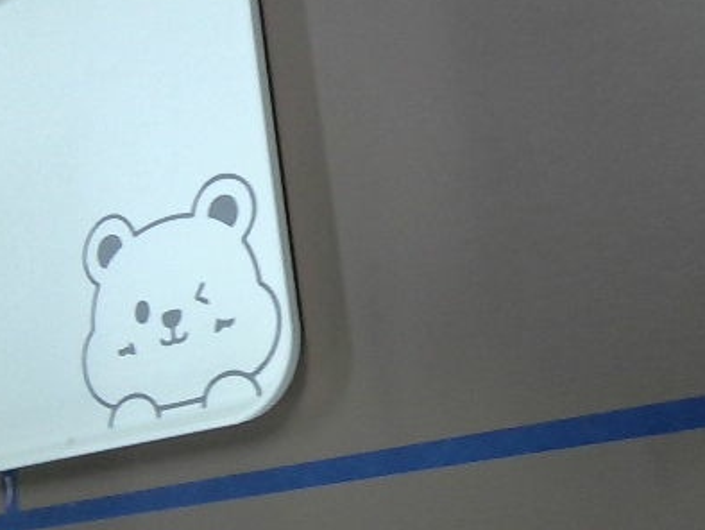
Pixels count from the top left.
Roughly how far is point (115, 249) from point (213, 335) in the actual scene? Somewhere around 7.6 cm.
Distance between point (111, 167) and point (296, 385) please My estimate is 15.4 cm.
Under 92 cm from the camera, point (115, 249)? (yes/no) yes
Order point (296, 385) and point (111, 167) by distance to the camera: which is closest? Point (296, 385), it seems.
Quick check: how far is point (122, 321) from point (399, 124)? 16.3 cm
